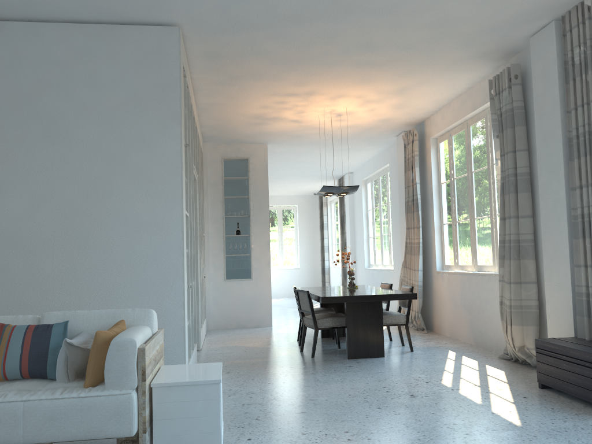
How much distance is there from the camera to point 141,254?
4303mm

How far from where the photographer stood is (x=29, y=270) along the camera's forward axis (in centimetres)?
418

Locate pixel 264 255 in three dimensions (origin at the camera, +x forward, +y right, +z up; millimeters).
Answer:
(9018, -554, -471)

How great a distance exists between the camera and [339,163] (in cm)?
1120

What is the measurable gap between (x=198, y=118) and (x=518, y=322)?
4.84m

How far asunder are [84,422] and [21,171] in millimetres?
2498

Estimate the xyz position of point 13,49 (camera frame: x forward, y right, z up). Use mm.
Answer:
(4277, -2361, 1494)

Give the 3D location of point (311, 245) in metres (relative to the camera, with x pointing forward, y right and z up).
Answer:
(16.41, 0.51, -0.54)

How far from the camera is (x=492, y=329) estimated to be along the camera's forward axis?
6023mm

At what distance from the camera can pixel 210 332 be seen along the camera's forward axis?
849cm

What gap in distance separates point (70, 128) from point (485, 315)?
16.3 ft

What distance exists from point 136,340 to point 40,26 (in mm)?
3099

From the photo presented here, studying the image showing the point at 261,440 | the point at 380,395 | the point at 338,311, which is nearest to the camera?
the point at 261,440

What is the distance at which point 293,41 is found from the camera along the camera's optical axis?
4.91 metres

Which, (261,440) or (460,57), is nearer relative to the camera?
(261,440)

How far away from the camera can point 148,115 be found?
4389mm

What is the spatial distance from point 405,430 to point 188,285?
2.47m

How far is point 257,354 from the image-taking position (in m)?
6.28

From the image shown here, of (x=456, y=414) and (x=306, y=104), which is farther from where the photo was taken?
(x=306, y=104)

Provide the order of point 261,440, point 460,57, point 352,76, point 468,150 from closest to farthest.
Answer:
point 261,440 < point 460,57 < point 352,76 < point 468,150

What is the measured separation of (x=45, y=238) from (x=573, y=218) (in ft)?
14.6

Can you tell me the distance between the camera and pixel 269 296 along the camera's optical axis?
8978mm
